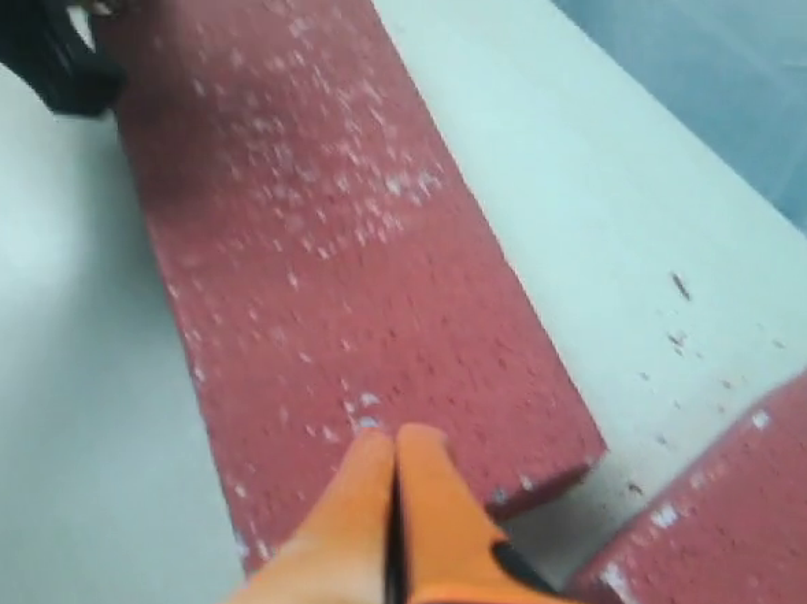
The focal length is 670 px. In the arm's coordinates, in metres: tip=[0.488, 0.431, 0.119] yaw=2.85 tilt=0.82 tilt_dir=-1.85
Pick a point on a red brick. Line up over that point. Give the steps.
Red brick: pixel (344, 288)
Spot straight below the gripper: (392, 557)
Error right in the image ≈ -0.018 m
Error up in the image ≈ 0.078 m
Image right, in the arm's axes = (cos(yaw), sin(yaw)) = (cos(2.85), sin(2.85)) = (-0.958, 0.287)
Image up, in the arm's axes = (-sin(yaw), cos(yaw)) = (-0.287, -0.958)
Move = error right × image right + error up × image up = -0.018 × (-0.958, 0.287) + 0.078 × (-0.287, -0.958) = (-0.005, -0.080) m
Target = tip + move = (0.488, 0.431) + (-0.005, -0.080) = (0.483, 0.351) m
Length of the move = √((-0.005)² + (-0.080)²) = 0.080 m
Already lined up (within 0.02 m)? 0.080 ≥ 0.02, so no
